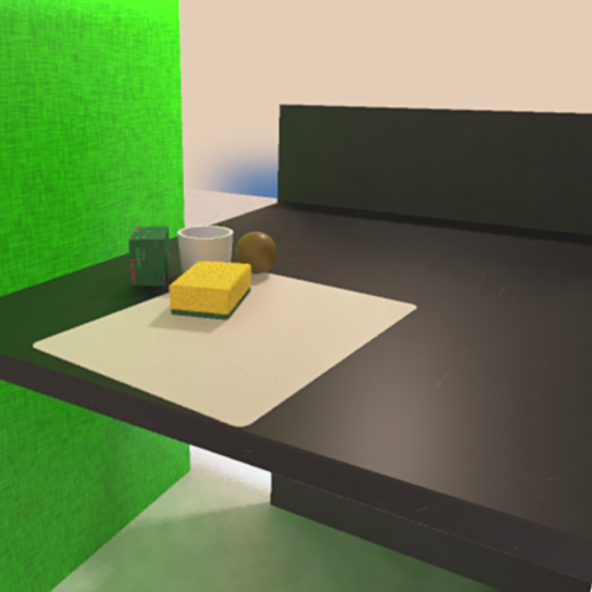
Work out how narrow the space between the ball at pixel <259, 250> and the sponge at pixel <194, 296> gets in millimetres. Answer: 51mm
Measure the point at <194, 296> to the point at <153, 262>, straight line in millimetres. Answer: 128mm
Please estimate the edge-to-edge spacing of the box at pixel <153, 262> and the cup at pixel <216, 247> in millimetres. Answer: 14mm
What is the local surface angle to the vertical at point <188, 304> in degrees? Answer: 2°
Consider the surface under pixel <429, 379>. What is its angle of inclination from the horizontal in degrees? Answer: 0°
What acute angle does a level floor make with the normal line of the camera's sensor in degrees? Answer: 19°
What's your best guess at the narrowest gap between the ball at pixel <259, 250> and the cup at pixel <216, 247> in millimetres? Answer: 7mm
